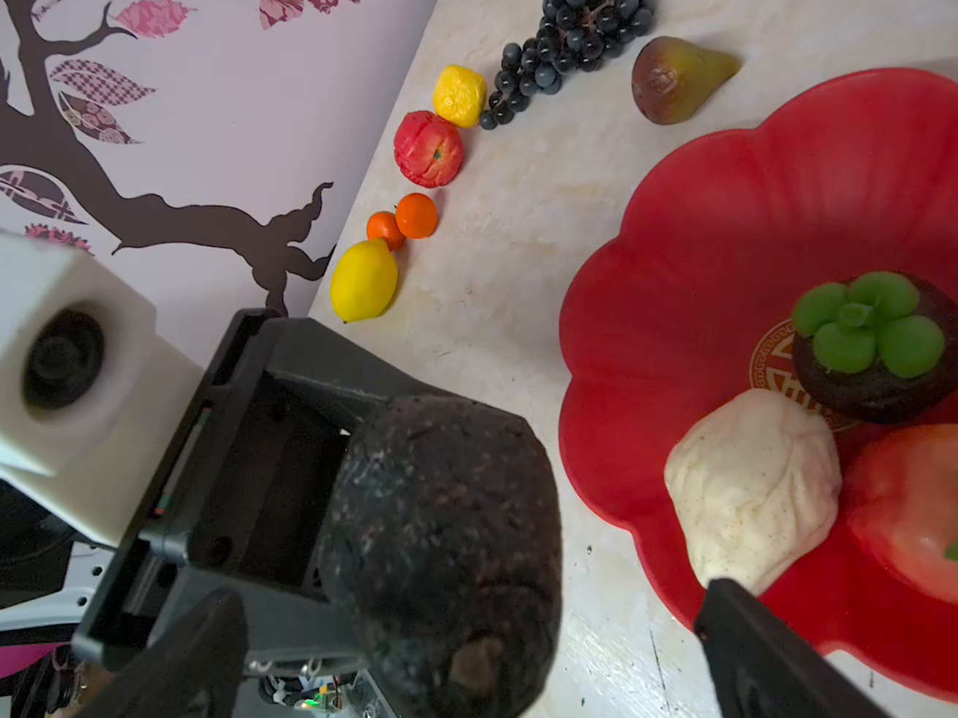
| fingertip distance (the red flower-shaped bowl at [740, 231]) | 27.3 cm. |
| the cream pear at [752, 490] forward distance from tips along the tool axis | 9.4 cm. |
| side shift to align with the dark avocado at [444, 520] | 0.6 cm left. |
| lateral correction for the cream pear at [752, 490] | Right. |
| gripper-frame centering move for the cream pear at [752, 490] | 11.4 cm right, 5.8 cm down. |
